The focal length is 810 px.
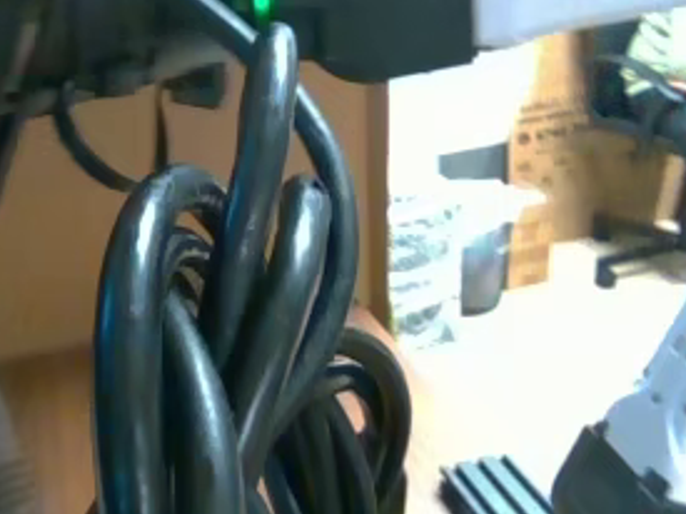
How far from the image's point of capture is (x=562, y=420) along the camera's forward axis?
84.98 inches

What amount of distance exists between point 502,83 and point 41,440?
7.398 ft

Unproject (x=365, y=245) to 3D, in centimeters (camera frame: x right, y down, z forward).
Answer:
(2.3, -1.4, 98.6)

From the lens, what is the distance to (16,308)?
862 mm

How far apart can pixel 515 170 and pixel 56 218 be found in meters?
2.23

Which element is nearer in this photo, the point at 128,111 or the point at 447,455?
the point at 447,455

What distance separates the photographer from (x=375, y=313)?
1.00 meters

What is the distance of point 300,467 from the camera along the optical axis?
0.432 ft

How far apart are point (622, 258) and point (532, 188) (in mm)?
363

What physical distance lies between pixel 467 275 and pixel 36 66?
2.37 m

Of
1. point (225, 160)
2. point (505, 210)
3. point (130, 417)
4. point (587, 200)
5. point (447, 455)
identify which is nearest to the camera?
point (130, 417)

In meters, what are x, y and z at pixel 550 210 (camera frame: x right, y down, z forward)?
(0.649, -0.150, 2.761)

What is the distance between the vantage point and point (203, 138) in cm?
85.9

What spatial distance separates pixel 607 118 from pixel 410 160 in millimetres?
633

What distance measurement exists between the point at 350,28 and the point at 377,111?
2.099 feet

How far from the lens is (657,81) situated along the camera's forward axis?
8.467ft

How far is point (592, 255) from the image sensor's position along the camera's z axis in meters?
2.98

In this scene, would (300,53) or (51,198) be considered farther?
(51,198)

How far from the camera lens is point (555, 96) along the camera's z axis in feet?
9.19

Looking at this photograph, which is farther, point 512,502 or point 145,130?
point 145,130

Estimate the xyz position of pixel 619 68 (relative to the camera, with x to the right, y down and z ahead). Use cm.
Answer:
(84.6, -59.0, 270.6)

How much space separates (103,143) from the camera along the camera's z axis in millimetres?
821

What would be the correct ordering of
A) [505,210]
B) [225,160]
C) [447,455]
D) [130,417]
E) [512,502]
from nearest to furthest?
1. [130,417]
2. [512,502]
3. [447,455]
4. [225,160]
5. [505,210]
